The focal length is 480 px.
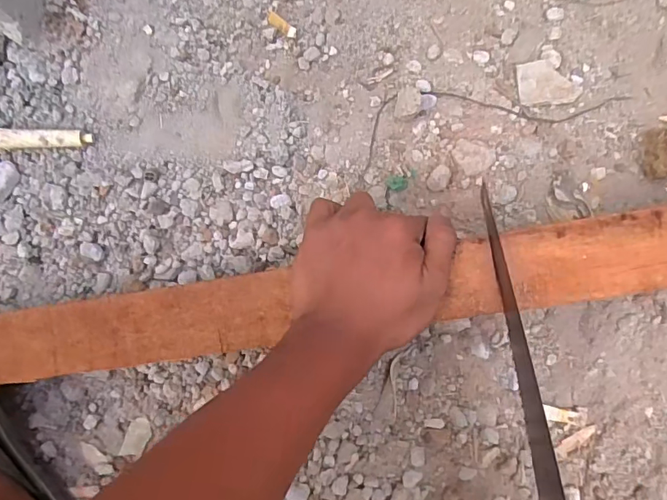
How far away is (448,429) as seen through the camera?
38.7cm

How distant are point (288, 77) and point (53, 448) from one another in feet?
1.31

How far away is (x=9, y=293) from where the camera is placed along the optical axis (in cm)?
44.1

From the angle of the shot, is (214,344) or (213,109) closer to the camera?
(214,344)

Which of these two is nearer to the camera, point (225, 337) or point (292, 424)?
point (292, 424)

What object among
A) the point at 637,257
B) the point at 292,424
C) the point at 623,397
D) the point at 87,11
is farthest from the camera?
the point at 87,11

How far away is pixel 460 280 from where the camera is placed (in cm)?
33.6

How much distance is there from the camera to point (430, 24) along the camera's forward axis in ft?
1.41

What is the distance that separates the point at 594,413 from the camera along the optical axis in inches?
14.67

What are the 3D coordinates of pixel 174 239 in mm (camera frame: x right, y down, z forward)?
(-144, -10, 434)

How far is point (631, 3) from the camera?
40.5 cm

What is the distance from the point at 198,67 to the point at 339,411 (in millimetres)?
328

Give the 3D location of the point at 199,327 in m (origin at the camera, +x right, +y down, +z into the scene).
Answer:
(-0.102, 0.059, 0.361)

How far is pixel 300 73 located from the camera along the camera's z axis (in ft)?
1.43

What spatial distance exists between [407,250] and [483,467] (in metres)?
0.20

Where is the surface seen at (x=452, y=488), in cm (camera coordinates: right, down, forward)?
(9.8, 19.5, 38.9)

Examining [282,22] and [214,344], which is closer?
[214,344]

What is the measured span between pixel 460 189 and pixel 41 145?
376 millimetres

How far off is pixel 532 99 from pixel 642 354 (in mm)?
226

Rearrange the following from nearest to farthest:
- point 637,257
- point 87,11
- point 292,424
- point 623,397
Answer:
1. point 292,424
2. point 637,257
3. point 623,397
4. point 87,11

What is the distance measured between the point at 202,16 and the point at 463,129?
25.6cm

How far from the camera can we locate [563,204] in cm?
38.6

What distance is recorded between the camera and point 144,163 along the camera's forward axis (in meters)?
0.43
